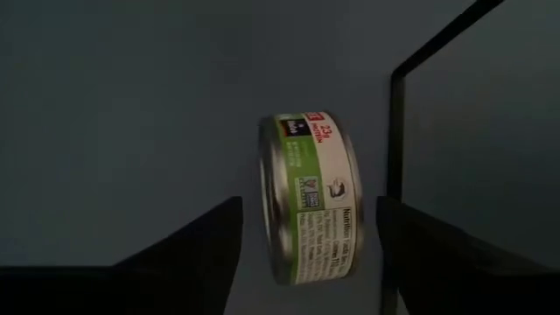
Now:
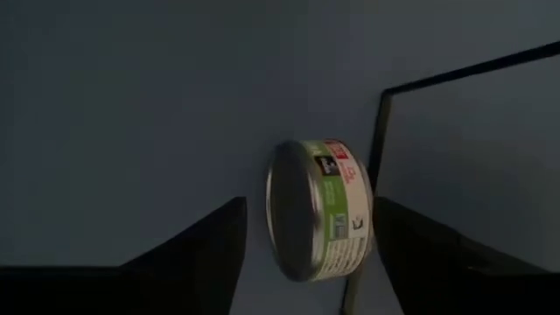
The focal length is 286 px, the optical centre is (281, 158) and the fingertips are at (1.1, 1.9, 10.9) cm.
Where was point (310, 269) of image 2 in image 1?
[285, 261]
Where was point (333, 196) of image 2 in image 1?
[299, 156]
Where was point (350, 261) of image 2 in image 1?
[338, 245]
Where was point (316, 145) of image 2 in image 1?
[290, 113]
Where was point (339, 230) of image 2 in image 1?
[311, 198]
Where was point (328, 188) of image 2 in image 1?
[292, 148]
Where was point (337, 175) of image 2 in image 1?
[306, 135]
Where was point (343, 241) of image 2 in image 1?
[319, 214]
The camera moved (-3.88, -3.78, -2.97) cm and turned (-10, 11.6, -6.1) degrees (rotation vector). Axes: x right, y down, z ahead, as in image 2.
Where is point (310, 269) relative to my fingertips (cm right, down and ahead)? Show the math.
Same point in image 1: (285, 261)
Lens distortion: small
Without the rotation = (285, 261) rotated by (10, -11.6, 6.1) degrees = (219, 206)
Shift in x = 219 − 310 = -91 px
Pixels from centre = 219 − 281 = -62 px
Depth = (focal length × move right − pixels from centre × move ahead) / shift = (286 × (-3.88) − (-62) × (-2.97)) / (-91) = (-1109.68 − 184.14) / (-91) = -1293.82 / (-91) = 14.2 cm
Right of the camera = (x − centre x) × depth / focal length = (310 − 281) × 14.2 / 286 = 1.4 cm
Down from the camera = (y − centre y) × depth / focal length = (269 − 158) × 14.2 / 286 = 5.5 cm
From the fingertips = (right, down, depth) − fingertips = (1.4, 5.5, 14.2) − (1.1, 1.9, 10.9) = (0.3, 3.6, 3.3) cm
Between the fingers? no
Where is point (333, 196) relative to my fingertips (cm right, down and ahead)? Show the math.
Same point in image 1: (299, 156)
Lens distortion: small
Without the rotation = (299, 156) rotated by (10, -11.6, 6.1) degrees = (243, 104)
Shift in y = 104 − 196 = -92 px
Pixels from centre = 104 − 158 = -54 px
Depth = (focal length × move down − pixels from centre × move ahead) / shift = (286 × (-3.78) − (-54) × (-2.97)) / (-92) = (-1081.08 − 160.38) / (-92) = -1241.46 / (-92) = 13.5 cm
Right of the camera = (x − centre x) × depth / focal length = (333 − 281) × 13.5 / 286 = 2.5 cm
Down from the camera = (y − centre y) × depth / focal length = (196 − 158) × 13.5 / 286 = 1.8 cm
From the fingertips = (right, down, depth) − fingertips = (2.5, 1.8, 13.5) − (1.1, 1.9, 10.9) = (1.4, -0.1, 2.6) cm
Between the fingers? no
